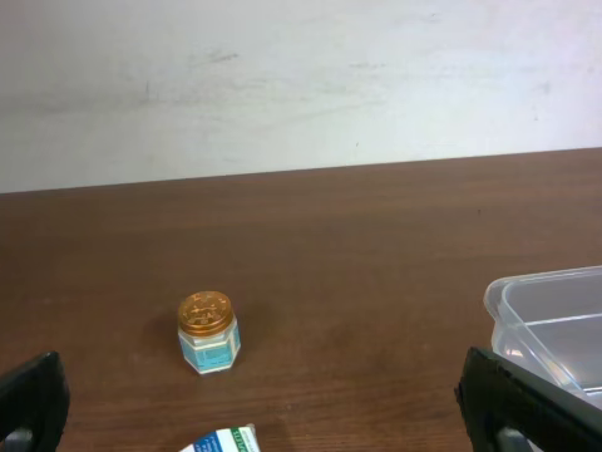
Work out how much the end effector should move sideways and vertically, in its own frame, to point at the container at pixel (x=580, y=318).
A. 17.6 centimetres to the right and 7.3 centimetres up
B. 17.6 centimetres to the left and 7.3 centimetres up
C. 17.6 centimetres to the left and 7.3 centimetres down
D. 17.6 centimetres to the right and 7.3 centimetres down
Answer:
D. 17.6 centimetres to the right and 7.3 centimetres down
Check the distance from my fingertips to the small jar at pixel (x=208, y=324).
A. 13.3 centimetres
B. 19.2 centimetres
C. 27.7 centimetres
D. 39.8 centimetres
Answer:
B. 19.2 centimetres
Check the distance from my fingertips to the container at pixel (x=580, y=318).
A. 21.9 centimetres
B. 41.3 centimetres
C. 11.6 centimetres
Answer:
A. 21.9 centimetres
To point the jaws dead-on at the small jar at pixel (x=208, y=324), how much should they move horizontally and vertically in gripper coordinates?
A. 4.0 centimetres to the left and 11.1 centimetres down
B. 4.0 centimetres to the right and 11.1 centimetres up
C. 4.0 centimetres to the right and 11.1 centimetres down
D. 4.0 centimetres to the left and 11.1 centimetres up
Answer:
A. 4.0 centimetres to the left and 11.1 centimetres down
